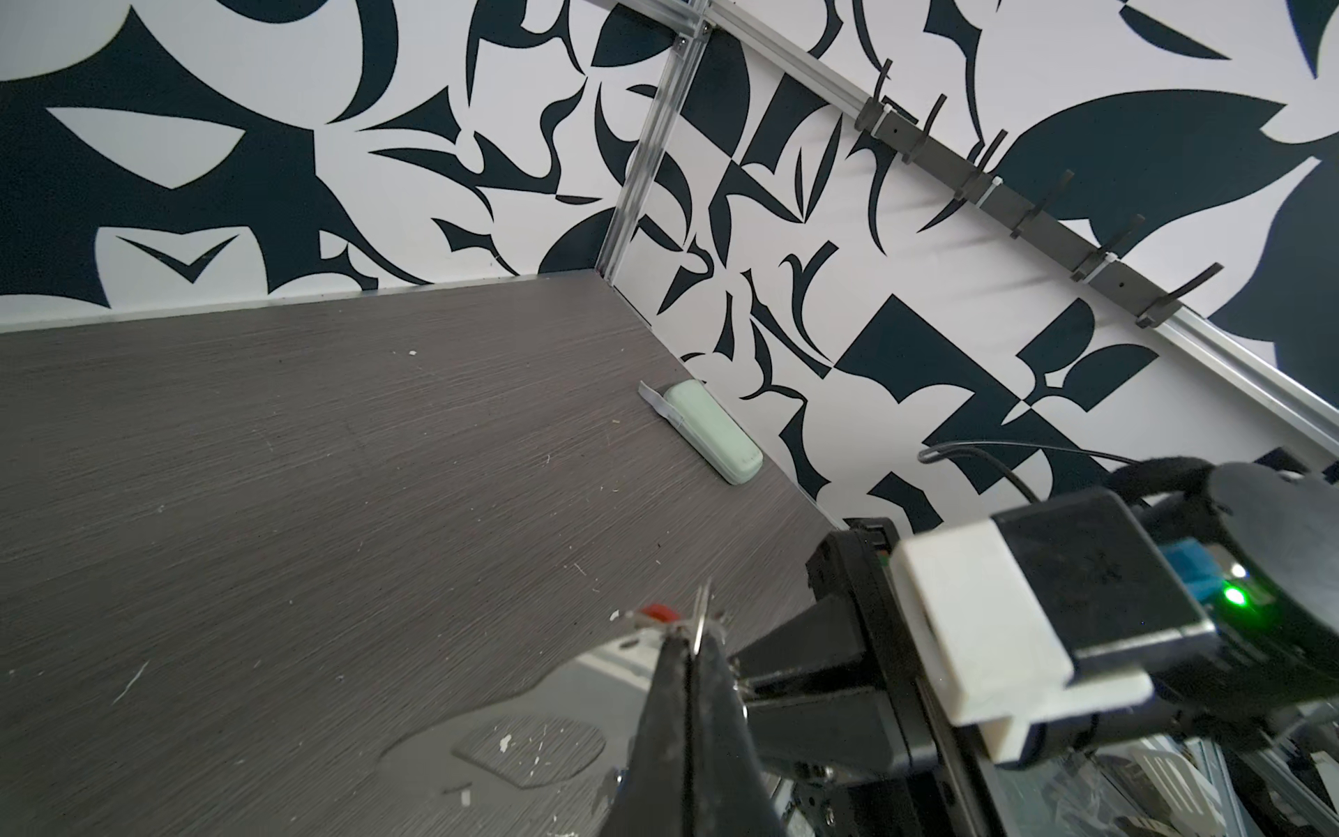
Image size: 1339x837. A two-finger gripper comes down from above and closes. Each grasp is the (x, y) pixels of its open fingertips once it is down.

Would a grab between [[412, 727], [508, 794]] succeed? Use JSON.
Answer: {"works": false, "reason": "finger_hits_object"}

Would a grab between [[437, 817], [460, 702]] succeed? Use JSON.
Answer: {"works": true}

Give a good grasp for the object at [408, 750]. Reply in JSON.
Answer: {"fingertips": [[472, 824], [482, 697]]}

